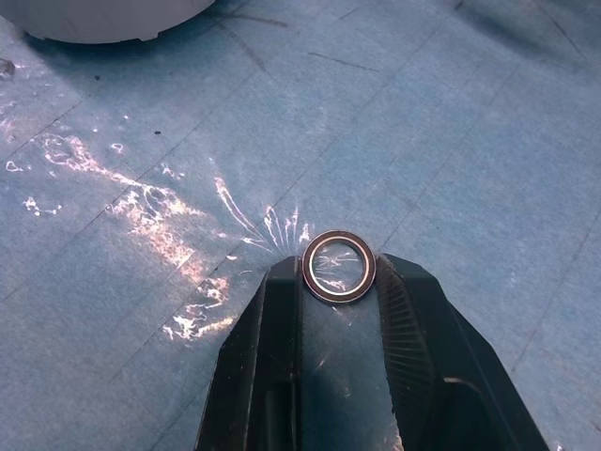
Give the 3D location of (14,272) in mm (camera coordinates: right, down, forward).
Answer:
(-78, 13, 103)

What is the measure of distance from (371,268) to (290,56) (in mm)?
83

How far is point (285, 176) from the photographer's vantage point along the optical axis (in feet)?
0.385

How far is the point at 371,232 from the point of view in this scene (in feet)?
0.369

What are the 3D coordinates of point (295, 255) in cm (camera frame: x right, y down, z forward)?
(0.0, 0.8, 10.6)

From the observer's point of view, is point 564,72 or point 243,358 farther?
point 564,72

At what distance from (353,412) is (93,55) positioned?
0.143 metres

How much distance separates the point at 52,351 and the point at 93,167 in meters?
0.055

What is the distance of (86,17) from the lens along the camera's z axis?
0.112 metres

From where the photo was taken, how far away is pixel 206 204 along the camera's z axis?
113mm

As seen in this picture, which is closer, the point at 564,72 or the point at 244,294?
the point at 244,294

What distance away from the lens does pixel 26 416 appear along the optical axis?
0.091 metres

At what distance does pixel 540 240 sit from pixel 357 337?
0.067 m

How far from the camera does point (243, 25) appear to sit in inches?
5.39

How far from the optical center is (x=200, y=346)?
9.8 centimetres

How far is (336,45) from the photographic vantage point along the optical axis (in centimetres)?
13.8

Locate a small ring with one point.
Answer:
(340,267)

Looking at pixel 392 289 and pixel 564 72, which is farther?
pixel 564 72
